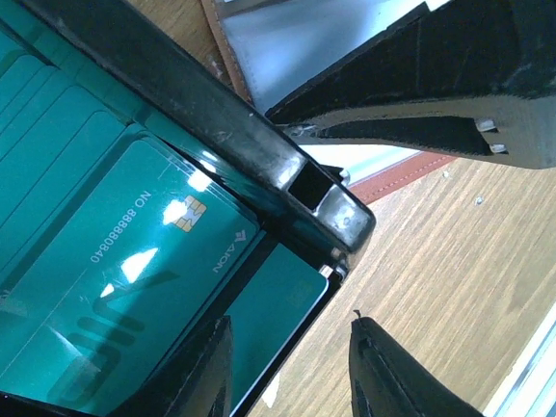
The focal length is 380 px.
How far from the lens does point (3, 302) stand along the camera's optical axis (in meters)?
0.110

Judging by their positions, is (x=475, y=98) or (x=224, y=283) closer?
(x=475, y=98)

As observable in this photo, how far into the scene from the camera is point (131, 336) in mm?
126

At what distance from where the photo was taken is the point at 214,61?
0.135 m

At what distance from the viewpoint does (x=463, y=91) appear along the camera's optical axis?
0.060 metres

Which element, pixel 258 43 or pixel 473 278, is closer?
pixel 258 43

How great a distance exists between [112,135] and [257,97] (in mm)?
51

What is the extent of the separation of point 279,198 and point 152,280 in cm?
7.3

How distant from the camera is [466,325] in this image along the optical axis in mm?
209

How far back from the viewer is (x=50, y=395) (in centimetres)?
12.1

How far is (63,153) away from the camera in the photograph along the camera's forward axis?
0.355 ft

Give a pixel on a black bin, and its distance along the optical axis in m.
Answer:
(222,135), 0.062 m

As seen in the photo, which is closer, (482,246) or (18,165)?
(18,165)

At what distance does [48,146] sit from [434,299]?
183 mm

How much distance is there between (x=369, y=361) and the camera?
0.256 ft

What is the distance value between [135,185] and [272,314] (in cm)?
5.7

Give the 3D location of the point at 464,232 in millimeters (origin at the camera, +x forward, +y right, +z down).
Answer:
(195, 98, 13)

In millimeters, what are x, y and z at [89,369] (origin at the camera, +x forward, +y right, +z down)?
(124, -62, 53)
